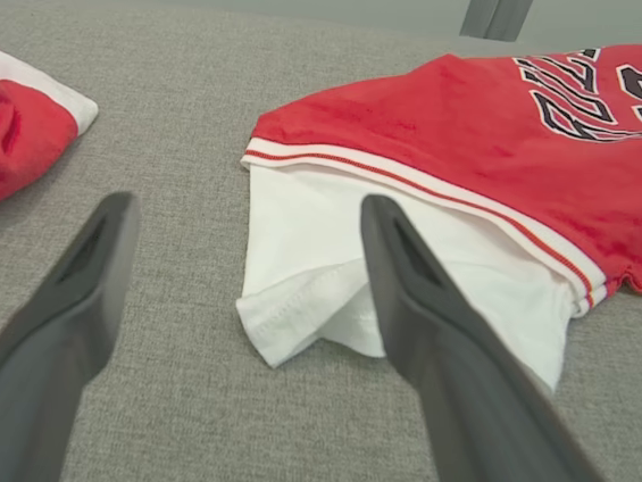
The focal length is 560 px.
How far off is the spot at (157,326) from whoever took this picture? 20.4 cm
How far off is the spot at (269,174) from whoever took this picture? 26.1 cm
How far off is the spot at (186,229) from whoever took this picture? 23.6 cm
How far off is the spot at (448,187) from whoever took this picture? 25.4 cm
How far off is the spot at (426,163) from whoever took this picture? 26.1 cm
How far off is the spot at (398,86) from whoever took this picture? 28.8 cm
